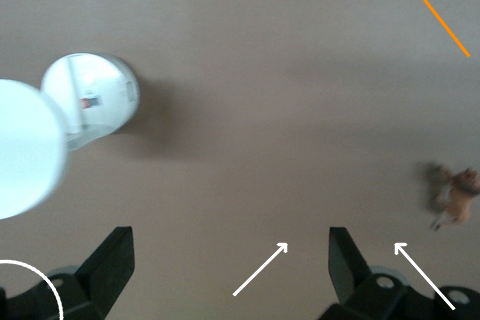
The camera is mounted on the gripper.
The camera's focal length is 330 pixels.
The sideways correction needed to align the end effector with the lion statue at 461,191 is 31 cm right.
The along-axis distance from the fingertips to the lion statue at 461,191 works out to 31 cm.
